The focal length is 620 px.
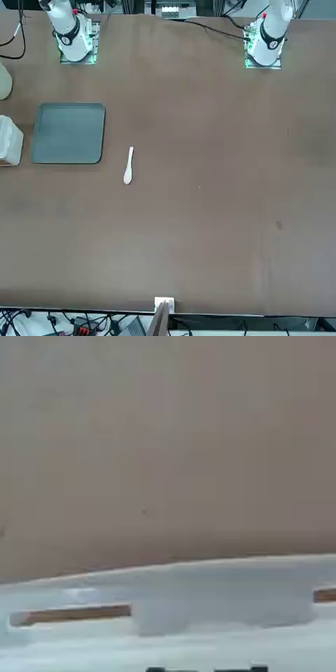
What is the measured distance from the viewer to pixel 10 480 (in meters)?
0.313

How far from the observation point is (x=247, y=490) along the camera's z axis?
1.017 feet

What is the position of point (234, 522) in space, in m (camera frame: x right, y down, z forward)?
(0.034, 0.009, 0.311)

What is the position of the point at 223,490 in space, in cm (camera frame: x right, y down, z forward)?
(2.8, -0.7, 31.0)

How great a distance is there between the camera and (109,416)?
0.310 metres

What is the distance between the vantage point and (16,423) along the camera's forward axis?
311 mm

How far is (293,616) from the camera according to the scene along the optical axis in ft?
0.717

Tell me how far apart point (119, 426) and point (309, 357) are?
10.1cm

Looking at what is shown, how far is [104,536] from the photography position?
31.4 centimetres

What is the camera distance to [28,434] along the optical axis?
31.2cm

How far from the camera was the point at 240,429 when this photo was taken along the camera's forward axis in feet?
1.010

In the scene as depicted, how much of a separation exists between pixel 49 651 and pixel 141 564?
0.349ft

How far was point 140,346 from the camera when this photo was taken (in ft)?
1.006

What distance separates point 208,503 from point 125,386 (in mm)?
70

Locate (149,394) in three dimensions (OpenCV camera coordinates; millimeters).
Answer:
(-8, -54, 308)

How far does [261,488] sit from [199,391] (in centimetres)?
5.8

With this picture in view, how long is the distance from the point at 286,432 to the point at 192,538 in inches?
2.80

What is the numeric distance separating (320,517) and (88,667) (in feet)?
0.501
